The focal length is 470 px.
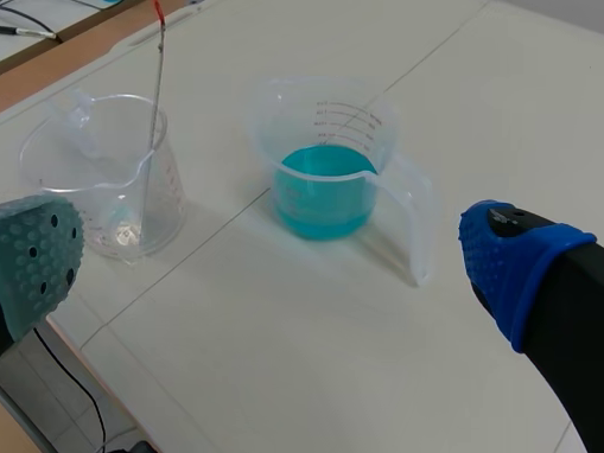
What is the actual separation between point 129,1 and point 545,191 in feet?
3.073

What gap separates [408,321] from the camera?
0.991 feet

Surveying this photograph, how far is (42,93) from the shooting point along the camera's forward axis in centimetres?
45.4

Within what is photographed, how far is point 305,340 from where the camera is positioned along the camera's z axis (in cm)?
30.1

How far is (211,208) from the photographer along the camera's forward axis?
0.367 m

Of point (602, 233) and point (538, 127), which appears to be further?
point (538, 127)

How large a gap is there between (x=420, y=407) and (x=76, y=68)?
84.4 centimetres

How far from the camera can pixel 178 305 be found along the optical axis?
0.322 meters

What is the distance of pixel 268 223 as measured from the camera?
1.164 feet

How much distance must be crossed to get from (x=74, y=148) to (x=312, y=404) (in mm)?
240

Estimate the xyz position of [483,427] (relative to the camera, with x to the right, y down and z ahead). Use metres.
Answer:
(0.103, 0.114, 0.263)

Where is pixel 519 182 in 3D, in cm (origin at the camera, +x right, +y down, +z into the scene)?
(17.1, -3.5, 35.9)

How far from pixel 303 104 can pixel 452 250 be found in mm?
150

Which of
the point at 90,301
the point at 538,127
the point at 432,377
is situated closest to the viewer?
the point at 432,377

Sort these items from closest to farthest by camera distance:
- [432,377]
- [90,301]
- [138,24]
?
[432,377] → [90,301] → [138,24]

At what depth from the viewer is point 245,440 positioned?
0.270 m

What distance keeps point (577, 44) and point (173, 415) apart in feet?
1.627

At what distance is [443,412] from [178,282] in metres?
0.192

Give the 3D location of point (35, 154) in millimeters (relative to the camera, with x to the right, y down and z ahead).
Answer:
(-172, -46, 299)

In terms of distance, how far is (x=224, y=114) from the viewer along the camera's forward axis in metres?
0.429

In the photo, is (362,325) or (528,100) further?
(528,100)

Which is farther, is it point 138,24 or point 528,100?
point 138,24

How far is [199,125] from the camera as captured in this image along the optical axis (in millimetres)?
423
